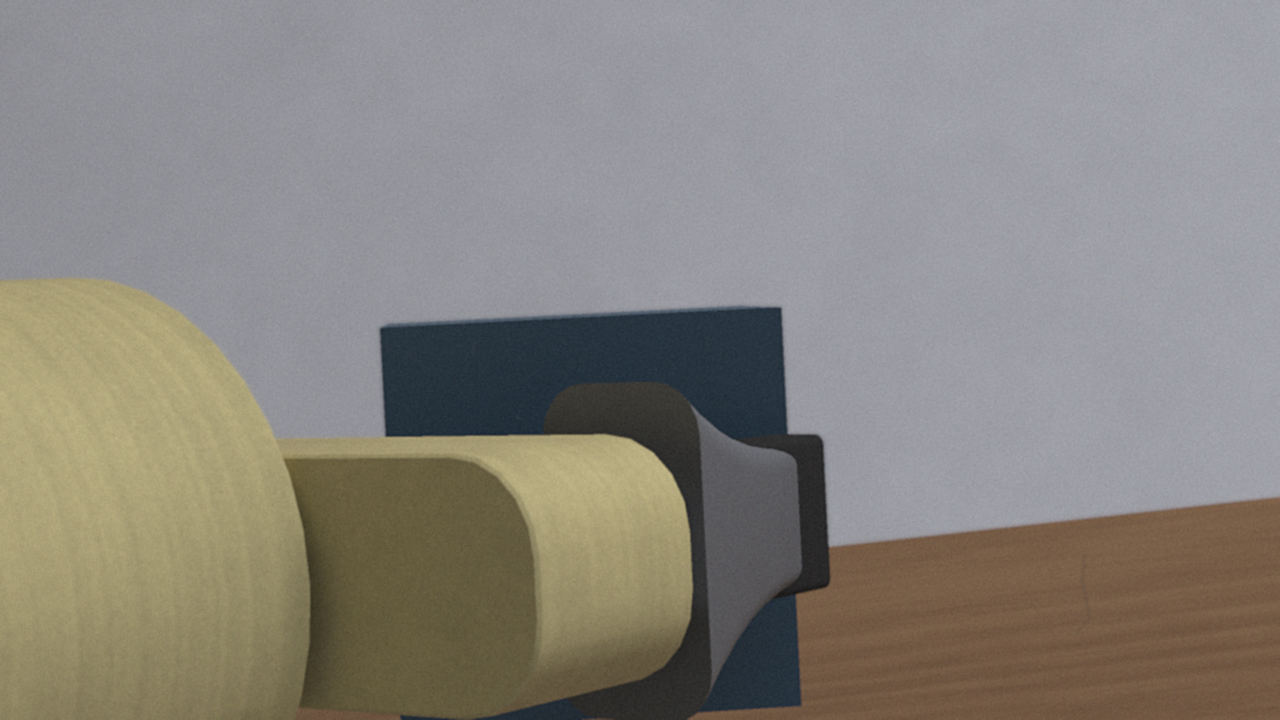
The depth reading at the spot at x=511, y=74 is 54 inches.
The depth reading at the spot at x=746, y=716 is 20 inches.
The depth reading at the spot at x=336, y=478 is 12 inches.
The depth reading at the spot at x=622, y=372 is 15 inches.
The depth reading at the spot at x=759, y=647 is 15 inches.
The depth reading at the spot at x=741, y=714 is 20 inches.
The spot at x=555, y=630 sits 11 inches from the camera.
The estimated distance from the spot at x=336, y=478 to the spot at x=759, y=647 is 4 inches.
